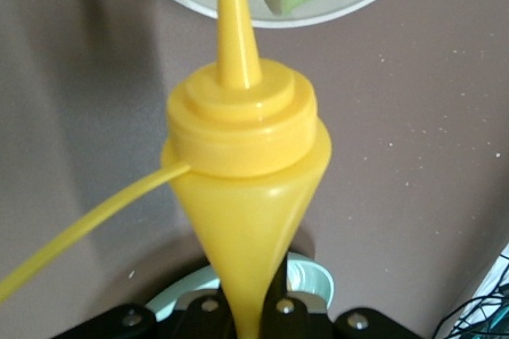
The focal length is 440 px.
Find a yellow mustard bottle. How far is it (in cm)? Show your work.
Location: (249, 134)
Opposite edges: (176, 195), (328, 137)
Apparent span = √((328 - 176)² + (195 - 137)²) = 163 px
True span ≈ 3.9 cm
Distance = focal length · true span / apparent span = 440 · 3.9 / 163 = 10.5 cm
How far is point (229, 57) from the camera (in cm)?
10.1
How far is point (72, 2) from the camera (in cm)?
18.4
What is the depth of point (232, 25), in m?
0.099
